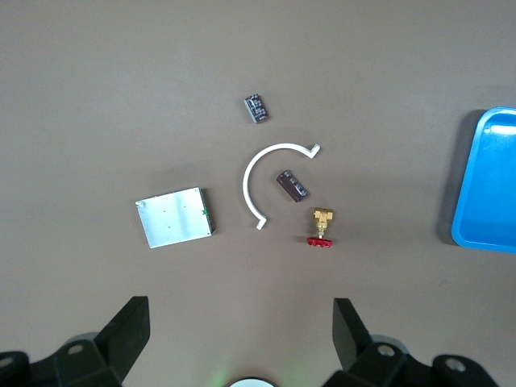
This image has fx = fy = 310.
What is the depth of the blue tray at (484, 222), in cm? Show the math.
True size ≈ 25.4 cm
Edge pixels: (483, 114), (483, 249)
Apparent size = 249 - 114 = 135 px
Depth = focal length * true size / apparent size = 310 * 25.4 / 135 = 58.3 cm
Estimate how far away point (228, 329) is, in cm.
69.1
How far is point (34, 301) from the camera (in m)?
0.702
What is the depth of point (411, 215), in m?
0.621
